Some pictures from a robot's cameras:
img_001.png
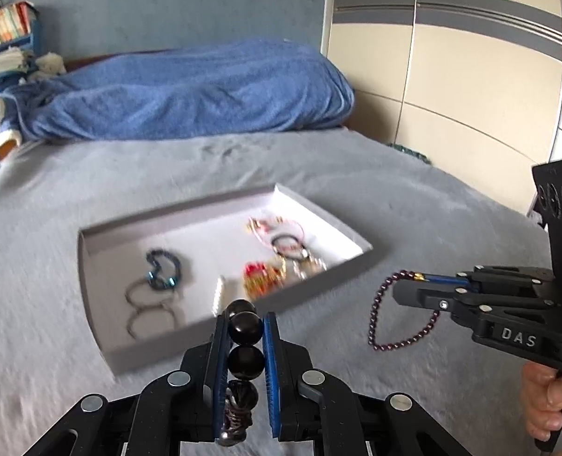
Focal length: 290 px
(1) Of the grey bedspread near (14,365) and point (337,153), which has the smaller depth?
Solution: the grey bedspread near (14,365)
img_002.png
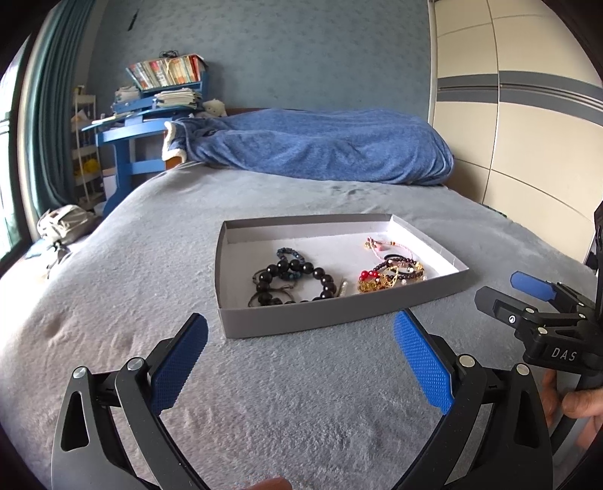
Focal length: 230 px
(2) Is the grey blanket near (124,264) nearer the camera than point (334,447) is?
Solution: no
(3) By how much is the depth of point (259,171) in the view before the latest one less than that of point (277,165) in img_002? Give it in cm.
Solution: 33.4 centimetres
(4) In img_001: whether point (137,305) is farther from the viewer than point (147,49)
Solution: no
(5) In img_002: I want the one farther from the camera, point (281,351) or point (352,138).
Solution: point (352,138)
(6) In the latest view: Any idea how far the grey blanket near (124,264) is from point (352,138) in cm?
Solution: 106.3 centimetres
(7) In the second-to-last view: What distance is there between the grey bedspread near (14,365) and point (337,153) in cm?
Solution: 86.6 centimetres
